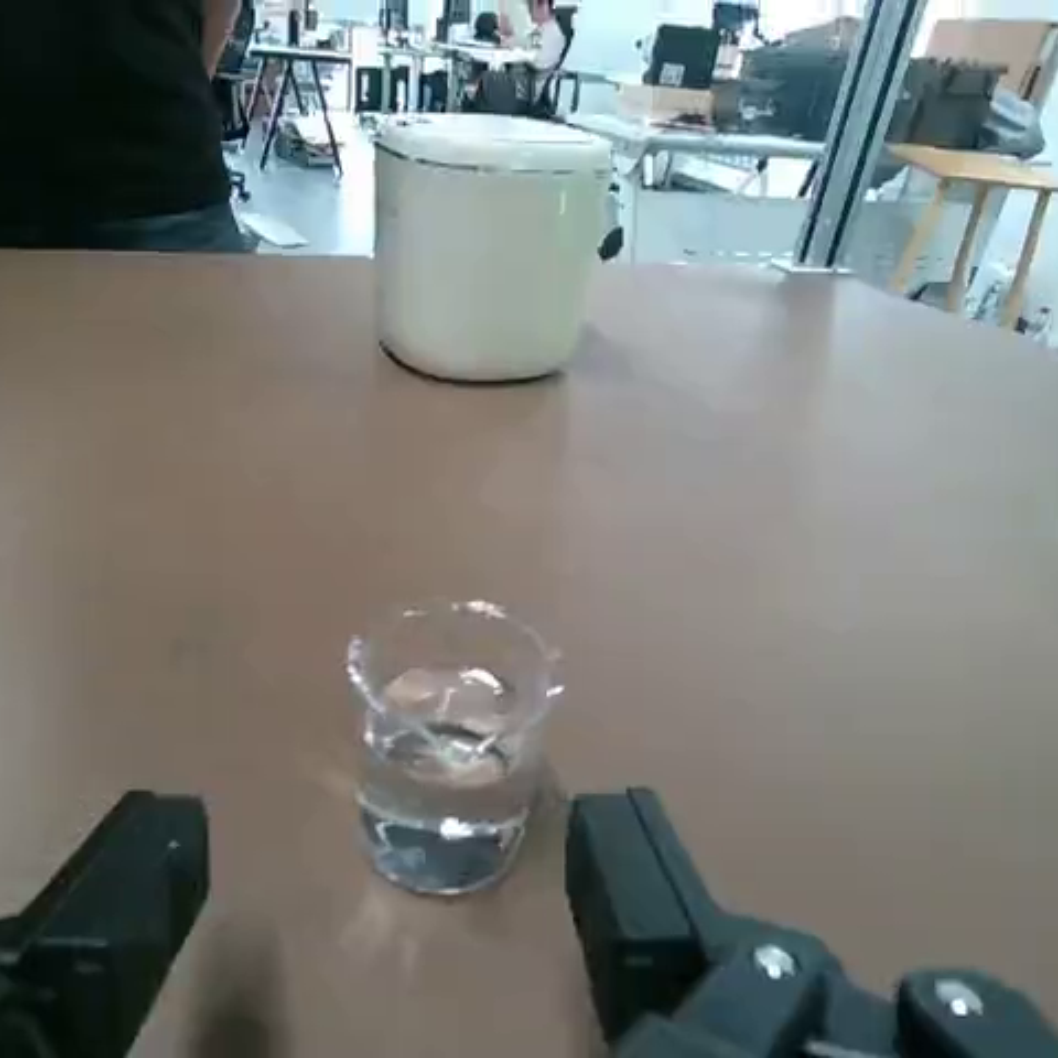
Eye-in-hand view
What is the longest dimension of the measuring cup?
Options: 2.9 inches | 5.7 inches | 11.5 inches
2.9 inches

What's the z-distance of the measuring cup from the camera?
Options: 14.8 inches | 7.7 inches | 2.1 inches | 4.0 inches
7.7 inches

Planning a pinch grasp on the measuring cup: how wide is it?
Options: 1.7 inches | 2.9 inches
1.7 inches

